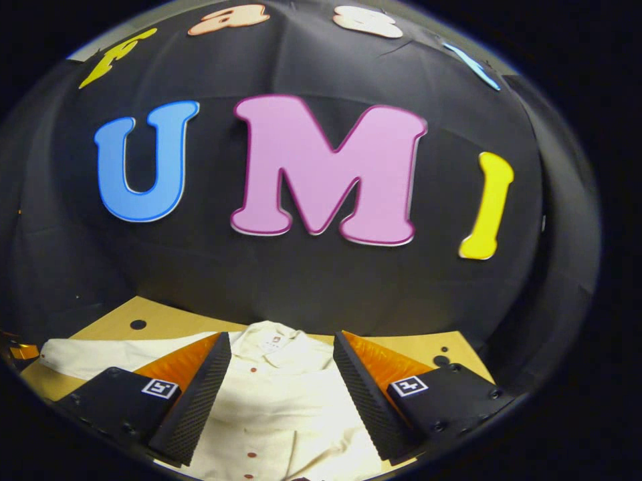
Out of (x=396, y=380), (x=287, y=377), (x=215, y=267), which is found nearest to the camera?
(x=396, y=380)

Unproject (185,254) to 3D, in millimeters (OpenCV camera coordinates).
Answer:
(-311, 37, 422)

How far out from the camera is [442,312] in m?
0.512

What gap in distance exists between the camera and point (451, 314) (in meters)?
0.517

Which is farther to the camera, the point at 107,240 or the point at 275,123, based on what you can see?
the point at 107,240

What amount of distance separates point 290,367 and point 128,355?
1.237 feet

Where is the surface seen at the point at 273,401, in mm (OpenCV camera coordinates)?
(-68, 333, 278)

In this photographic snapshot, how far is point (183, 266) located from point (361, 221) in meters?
0.425

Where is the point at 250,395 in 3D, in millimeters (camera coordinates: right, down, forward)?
(-112, 326, 280)

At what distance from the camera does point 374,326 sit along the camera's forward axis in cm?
51.8

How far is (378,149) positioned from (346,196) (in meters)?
0.121

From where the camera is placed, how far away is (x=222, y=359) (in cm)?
10.4

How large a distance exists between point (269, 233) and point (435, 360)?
577 millimetres

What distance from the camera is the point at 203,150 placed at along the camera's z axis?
1.095 feet

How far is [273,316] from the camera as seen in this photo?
0.505 metres

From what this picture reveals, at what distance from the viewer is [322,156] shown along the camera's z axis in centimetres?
34.7

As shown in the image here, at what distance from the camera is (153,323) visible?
1.376 ft

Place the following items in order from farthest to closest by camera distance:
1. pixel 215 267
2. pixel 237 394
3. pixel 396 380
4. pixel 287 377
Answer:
pixel 215 267
pixel 287 377
pixel 237 394
pixel 396 380

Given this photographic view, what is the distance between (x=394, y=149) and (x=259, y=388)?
0.568 meters

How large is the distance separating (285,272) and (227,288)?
16.0cm

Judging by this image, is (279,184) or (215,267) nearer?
(279,184)

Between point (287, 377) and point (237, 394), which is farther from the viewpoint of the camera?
point (287, 377)

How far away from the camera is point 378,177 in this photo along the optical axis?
1.203 feet
